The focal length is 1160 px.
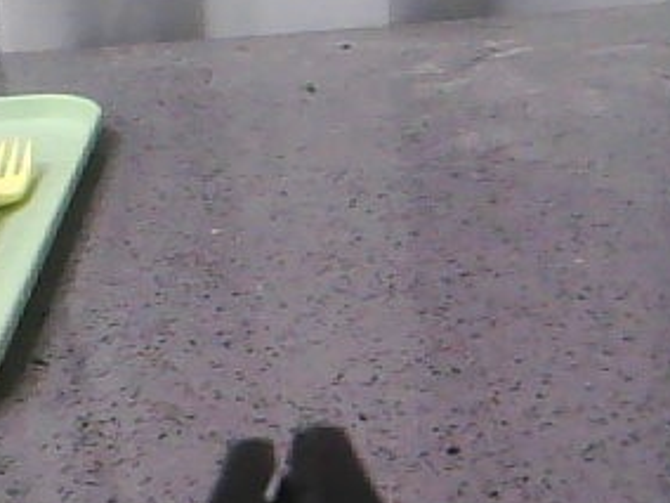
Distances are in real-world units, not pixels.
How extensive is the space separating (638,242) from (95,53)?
0.358 meters

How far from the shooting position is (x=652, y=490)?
0.885ft

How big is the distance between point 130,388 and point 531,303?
0.398 feet

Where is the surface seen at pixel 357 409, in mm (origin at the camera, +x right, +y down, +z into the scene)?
(6, 41, 304)

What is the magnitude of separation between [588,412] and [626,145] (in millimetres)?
190

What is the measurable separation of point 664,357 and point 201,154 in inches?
8.94

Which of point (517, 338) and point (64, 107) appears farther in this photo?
point (64, 107)

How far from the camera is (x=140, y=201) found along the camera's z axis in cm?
43.8

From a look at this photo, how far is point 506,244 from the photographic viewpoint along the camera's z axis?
15.31 inches

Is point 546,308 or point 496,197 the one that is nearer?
point 546,308

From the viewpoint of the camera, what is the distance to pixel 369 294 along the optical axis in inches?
14.22

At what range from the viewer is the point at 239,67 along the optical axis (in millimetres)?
595

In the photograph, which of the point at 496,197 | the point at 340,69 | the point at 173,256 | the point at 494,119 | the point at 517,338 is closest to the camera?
the point at 517,338

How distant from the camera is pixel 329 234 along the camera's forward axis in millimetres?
402

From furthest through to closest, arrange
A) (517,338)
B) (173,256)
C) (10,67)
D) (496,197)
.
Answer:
(10,67)
(496,197)
(173,256)
(517,338)

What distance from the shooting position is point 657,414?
296 millimetres

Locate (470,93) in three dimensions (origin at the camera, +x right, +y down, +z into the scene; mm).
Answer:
(62, -73, 536)

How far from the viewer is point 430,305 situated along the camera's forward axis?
1.158ft

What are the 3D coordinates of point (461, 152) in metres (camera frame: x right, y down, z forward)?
(0.051, -0.040, 0.467)

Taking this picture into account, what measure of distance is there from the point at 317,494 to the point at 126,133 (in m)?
0.429

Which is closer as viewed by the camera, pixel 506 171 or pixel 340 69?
pixel 506 171

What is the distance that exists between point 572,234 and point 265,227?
105 mm

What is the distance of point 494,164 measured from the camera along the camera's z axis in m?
0.452
